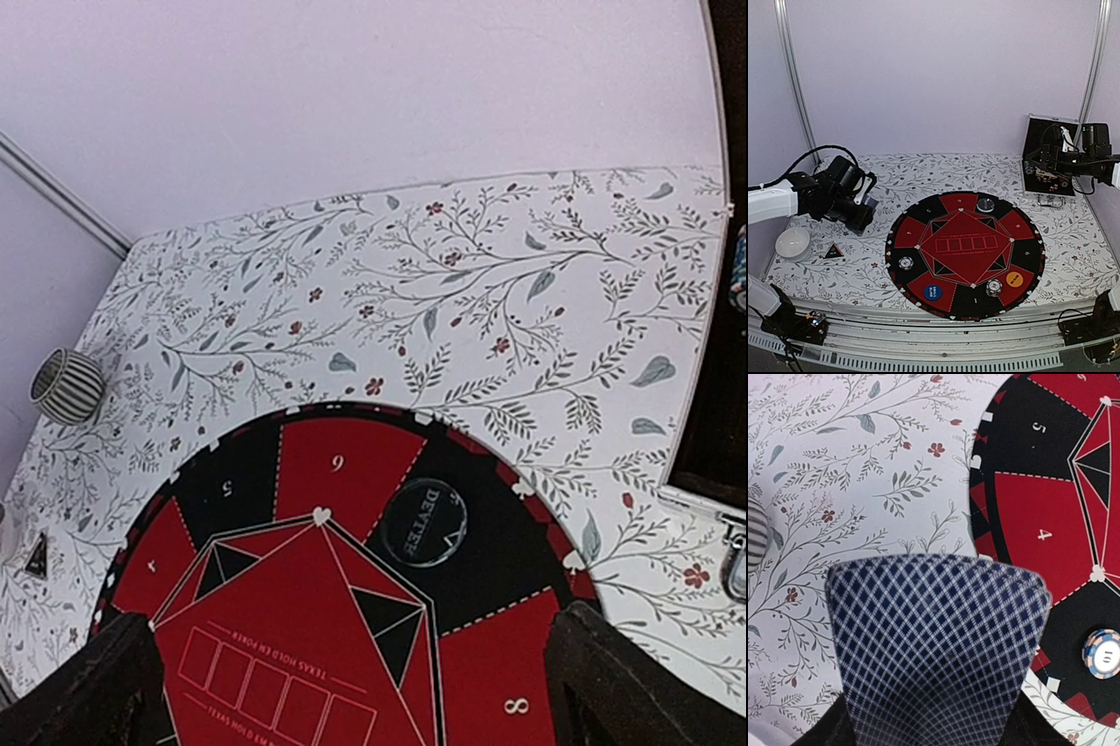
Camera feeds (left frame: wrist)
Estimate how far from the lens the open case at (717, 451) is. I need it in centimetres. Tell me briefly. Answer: The depth of the open case at (717, 451) is 25.7cm.
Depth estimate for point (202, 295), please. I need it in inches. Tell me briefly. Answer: Along the camera's viewing axis, point (202, 295) is 25.0in out.
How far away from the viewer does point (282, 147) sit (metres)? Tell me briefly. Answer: From where the picture was taken, point (282, 147) is about 0.538m away.
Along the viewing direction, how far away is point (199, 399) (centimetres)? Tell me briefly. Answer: Along the camera's viewing axis, point (199, 399) is 53.6cm out.
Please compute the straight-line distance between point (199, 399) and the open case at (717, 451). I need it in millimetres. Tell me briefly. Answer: The 3D distance between point (199, 399) and the open case at (717, 451) comes to 470mm.
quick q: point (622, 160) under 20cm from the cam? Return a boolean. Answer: false
